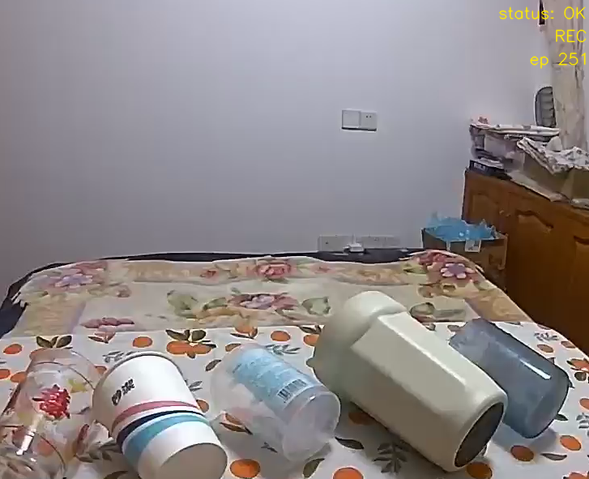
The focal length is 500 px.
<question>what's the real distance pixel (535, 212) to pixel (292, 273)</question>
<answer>1.13 meters</answer>
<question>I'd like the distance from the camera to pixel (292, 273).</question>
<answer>1.46 meters</answer>
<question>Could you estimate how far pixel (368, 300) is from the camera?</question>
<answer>0.38 meters</answer>
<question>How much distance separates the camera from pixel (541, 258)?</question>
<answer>1.86 meters</answer>
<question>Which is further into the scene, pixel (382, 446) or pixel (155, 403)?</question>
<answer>pixel (382, 446)</answer>
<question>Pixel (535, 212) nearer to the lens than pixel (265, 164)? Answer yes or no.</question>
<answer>yes</answer>
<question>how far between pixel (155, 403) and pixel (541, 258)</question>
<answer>1.92 meters</answer>
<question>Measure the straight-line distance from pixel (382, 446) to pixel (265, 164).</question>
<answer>1.99 meters</answer>
